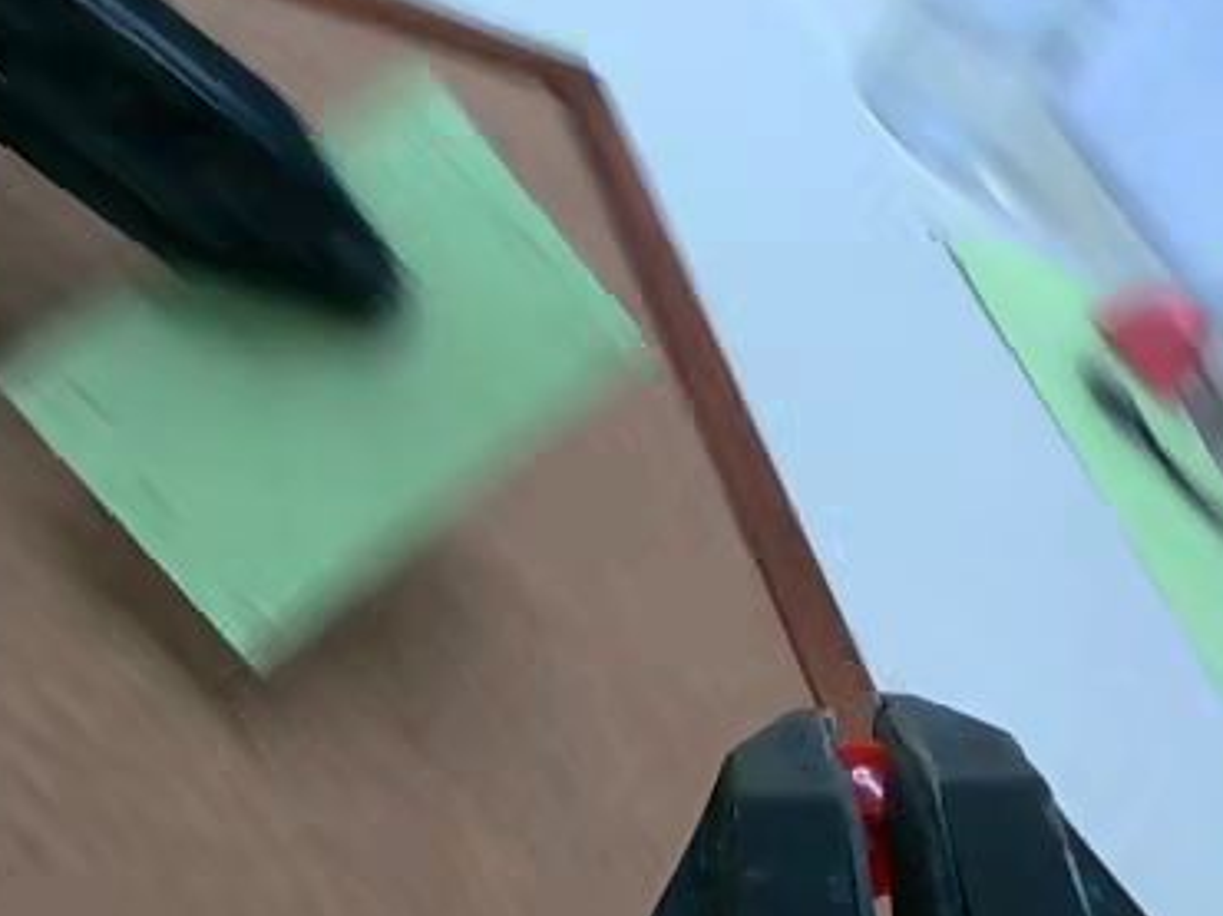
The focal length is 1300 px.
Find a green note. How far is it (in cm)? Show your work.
Position in the image: (279, 448)
Edge pixels: (124, 525), (528, 200)
Size in the image = sqrt((528 - 124)**2 + (525 - 200)**2) = 518 px
Actual size ~ 7.7 cm
Distance from the camera = focal length * actual size / size in the image = 1300 * 7.7 / 518 = 19.3 cm
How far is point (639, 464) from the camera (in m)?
0.295
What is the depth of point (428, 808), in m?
0.207
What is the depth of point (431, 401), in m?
0.196
